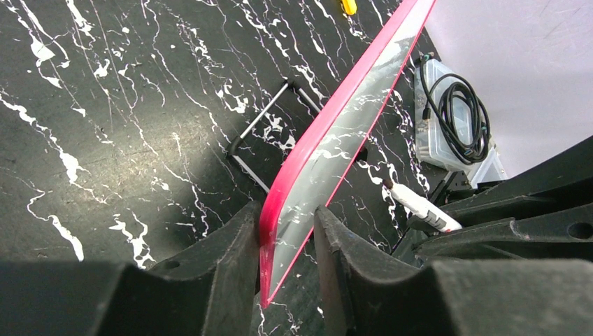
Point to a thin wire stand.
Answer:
(261, 115)

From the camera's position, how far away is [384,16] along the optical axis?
1.955ft

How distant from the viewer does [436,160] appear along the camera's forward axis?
1.837 ft

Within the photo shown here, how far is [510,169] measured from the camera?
759 millimetres

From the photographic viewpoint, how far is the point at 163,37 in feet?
1.12

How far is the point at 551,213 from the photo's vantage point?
15.5cm

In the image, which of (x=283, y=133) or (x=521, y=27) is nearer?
(x=283, y=133)

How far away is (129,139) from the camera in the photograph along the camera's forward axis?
30.5 cm

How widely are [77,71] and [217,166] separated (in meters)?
0.16

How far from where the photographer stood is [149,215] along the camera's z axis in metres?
0.30

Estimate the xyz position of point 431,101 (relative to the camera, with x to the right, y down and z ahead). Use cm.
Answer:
(25.4, -12.5, 54.2)

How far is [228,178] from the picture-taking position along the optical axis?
1.172 feet

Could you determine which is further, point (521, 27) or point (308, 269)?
point (521, 27)

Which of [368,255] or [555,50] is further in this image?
[555,50]

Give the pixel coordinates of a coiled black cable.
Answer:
[447, 113]

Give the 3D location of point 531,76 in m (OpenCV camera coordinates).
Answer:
(0.504, -0.197, 0.624)

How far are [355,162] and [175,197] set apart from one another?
28.0 centimetres

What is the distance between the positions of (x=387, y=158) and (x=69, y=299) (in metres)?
0.53

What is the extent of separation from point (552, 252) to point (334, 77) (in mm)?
380
